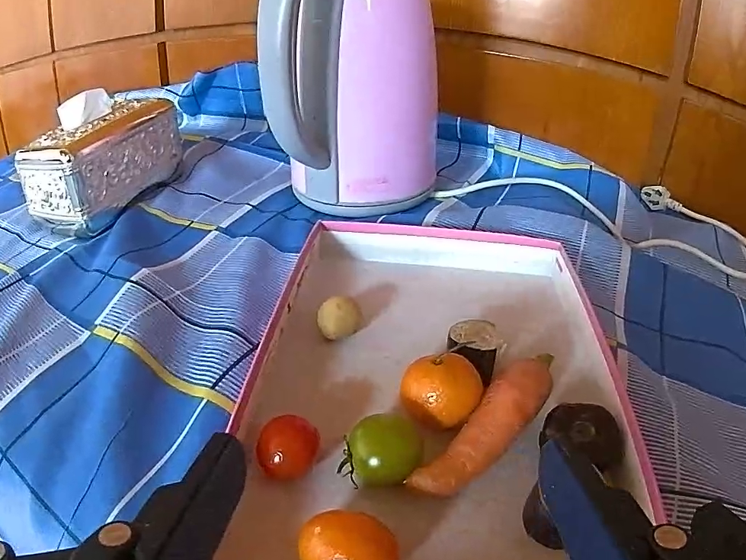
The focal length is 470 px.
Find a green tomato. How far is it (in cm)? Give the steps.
Location: (384, 446)
Endpoints: (344, 451), (422, 447)
Apparent size = sqrt((422 - 344)^2 + (451 - 447)^2) = 78 px
Real size: about 3.4 cm
Distance from the camera = focal length * real size / apparent size = 470 * 3.4 / 78 = 20.5 cm
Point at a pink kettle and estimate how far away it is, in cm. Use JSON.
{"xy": [346, 19], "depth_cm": 31.1}
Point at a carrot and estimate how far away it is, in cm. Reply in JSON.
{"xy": [519, 391], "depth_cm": 22.2}
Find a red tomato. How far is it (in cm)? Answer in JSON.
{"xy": [286, 449], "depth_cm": 19.6}
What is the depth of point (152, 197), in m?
0.451
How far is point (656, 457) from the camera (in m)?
0.224
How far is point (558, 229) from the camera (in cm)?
39.6
